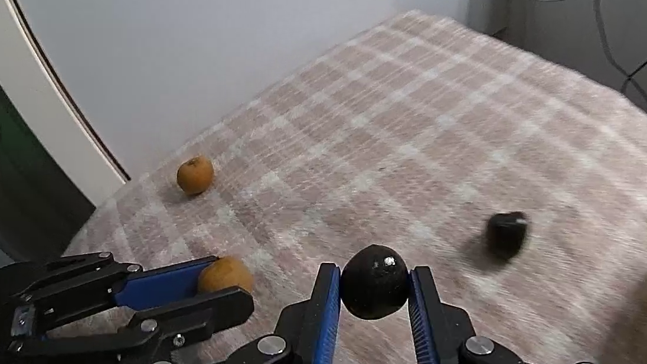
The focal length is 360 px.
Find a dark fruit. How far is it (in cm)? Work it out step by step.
Pixel: (375, 284)
Endpoints: (374, 244), (374, 319)
Span in the image = 319 - 244 = 75 px
Real span ≈ 2.6 cm
Depth = focal length · real span / span in the image = 360 · 2.6 / 75 = 12.5 cm
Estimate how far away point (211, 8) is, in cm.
26.3
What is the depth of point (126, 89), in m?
0.246
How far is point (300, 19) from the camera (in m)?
0.329
